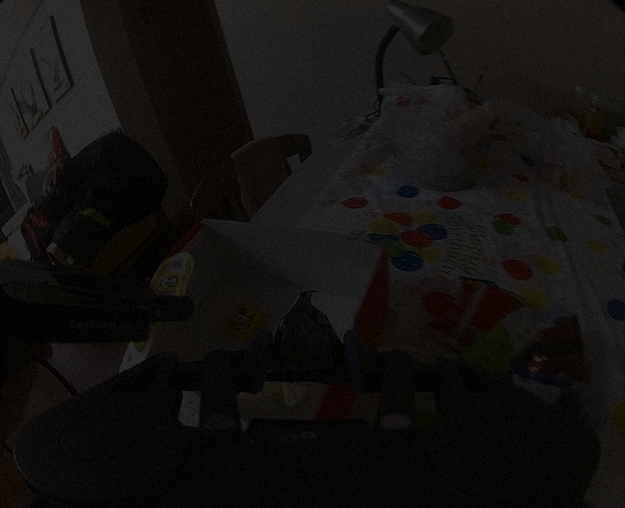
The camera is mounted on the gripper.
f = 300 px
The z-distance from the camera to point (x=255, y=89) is one hundred eleven centimetres.
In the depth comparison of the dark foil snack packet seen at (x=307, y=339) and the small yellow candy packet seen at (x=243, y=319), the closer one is the dark foil snack packet.
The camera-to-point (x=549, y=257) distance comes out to thirty-seven centimetres.
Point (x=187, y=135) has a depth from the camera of two hundred ten centimetres.
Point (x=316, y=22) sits eighty-two centimetres from the camera.
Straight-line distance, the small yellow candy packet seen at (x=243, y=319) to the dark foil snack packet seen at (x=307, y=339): twenty-seven centimetres.
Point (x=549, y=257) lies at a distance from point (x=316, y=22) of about one hundred centimetres.
